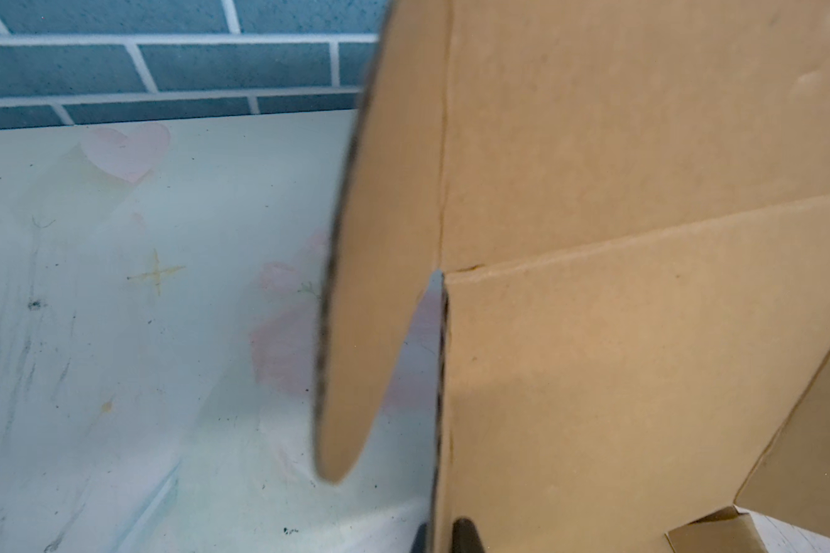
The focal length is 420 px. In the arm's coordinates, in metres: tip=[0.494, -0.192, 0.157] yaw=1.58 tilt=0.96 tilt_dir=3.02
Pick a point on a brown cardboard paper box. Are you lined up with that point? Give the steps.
Brown cardboard paper box: pixel (670, 112)
Going straight down, the gripper lands at: (385, 538)
Error right in the image ~ 0.030 m
Error up in the image ~ 0.061 m
Image right, in the arm's axes = (cos(yaw), sin(yaw)) = (cos(1.58), sin(1.58)) = (-0.009, 1.000)
Image up, in the arm's axes = (-sin(yaw), cos(yaw)) = (-1.000, -0.009)
Move = error right * image right + error up * image up = 0.030 * (-0.009, 1.000) + 0.061 * (-1.000, -0.009) = (-0.061, 0.029) m
Target = tip + move = (0.494, -0.192) + (-0.061, 0.029) = (0.433, -0.163) m
Distance to move = sqrt((-0.061)**2 + 0.029**2) = 0.068 m
Lined up (within 0.02 m)? 0.068 >= 0.02, so no
